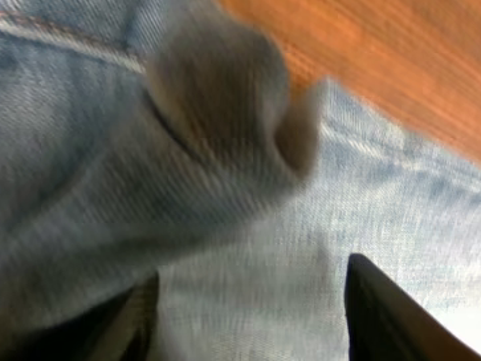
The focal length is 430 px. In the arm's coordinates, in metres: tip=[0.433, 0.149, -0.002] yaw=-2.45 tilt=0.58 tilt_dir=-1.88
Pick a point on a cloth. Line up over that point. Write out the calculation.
Cloth: pixel (74, 146)
Where the gripper would land: (218, 245)
Error right in the picture ~ -0.033 m
Error up in the picture ~ 0.030 m
Picture right, in the arm's axes = (cos(yaw), sin(yaw)) = (cos(-2.45), sin(-2.45)) = (-0.770, -0.638)
Picture up, in the arm's axes = (-sin(yaw), cos(yaw)) = (0.638, -0.770)
Move = error right * picture right + error up * picture up = -0.033 * (-0.770, -0.638) + 0.030 * (0.638, -0.770) = (0.045, -0.002) m
Target = tip + move = (0.433, 0.149) + (0.045, -0.002) = (0.478, 0.147) m
Distance to move = sqrt(0.045**2 + (-0.002)**2) = 0.045 m
Lined up before the move (within 0.02 m)? 0.045 >= 0.02, so no
